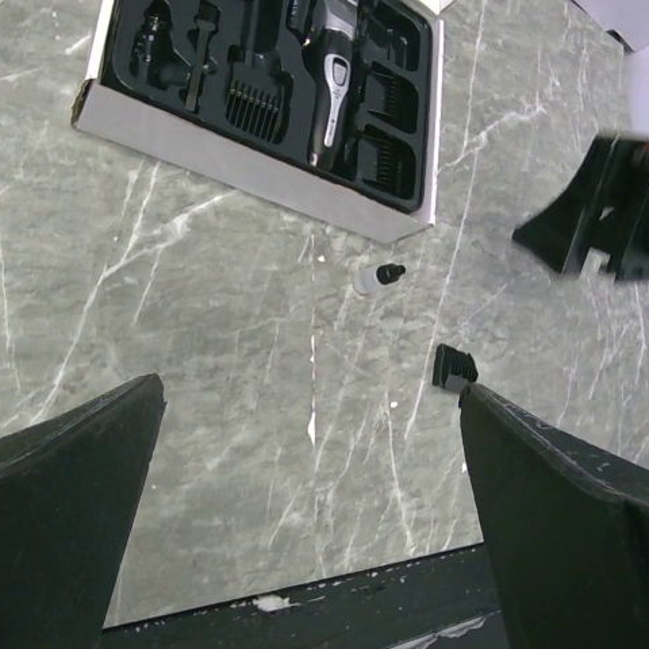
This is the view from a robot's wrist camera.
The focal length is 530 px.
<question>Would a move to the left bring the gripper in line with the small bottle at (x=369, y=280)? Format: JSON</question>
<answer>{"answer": false}</answer>
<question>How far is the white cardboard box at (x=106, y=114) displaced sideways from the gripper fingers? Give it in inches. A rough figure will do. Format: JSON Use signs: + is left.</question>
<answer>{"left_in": 5}</answer>
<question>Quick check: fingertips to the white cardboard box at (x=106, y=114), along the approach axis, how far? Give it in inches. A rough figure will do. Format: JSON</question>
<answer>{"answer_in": 9}</answer>
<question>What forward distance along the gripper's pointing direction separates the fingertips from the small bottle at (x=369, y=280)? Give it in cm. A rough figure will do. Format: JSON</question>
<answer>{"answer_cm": 23}</answer>
